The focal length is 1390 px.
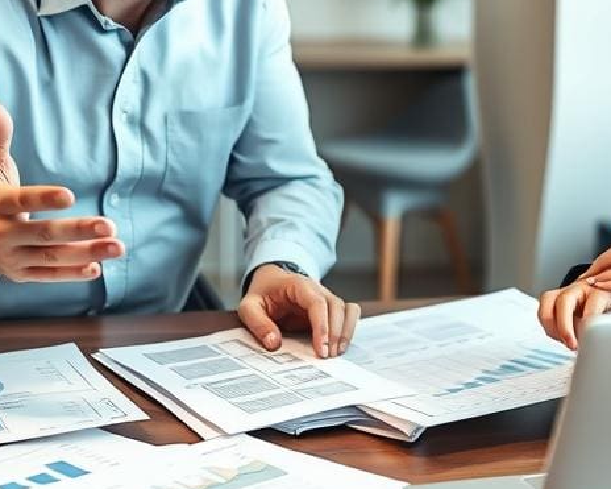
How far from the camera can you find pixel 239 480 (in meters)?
1.16

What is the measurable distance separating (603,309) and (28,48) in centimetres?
85

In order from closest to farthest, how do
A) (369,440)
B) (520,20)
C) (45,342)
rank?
(369,440) → (45,342) → (520,20)

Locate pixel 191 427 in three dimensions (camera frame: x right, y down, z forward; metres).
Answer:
(-0.10, 0.16, 1.28)

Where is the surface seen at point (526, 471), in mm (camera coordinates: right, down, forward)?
(190, 195, 1203)

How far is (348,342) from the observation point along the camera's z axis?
152 cm

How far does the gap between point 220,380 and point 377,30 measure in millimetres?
3937

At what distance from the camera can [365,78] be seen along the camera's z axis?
17.0 ft

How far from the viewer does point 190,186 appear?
6.41 feet

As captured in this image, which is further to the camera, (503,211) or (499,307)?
(503,211)

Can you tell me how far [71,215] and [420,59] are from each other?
286cm

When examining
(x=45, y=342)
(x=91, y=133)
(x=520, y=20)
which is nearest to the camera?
(x=45, y=342)

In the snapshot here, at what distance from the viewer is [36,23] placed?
1.83 meters

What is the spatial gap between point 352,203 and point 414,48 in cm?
68

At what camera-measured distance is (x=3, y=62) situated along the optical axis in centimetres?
180

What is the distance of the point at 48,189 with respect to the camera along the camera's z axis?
1246mm

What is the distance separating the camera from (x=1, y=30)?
70.7 inches

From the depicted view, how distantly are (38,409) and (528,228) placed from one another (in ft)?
6.07

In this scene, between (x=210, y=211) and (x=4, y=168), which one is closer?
(x=4, y=168)

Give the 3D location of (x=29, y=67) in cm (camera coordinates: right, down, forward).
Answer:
(-35, -23, 181)

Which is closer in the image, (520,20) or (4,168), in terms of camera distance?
(4,168)

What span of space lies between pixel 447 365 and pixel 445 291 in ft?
11.9

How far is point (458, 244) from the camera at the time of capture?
16.1 feet
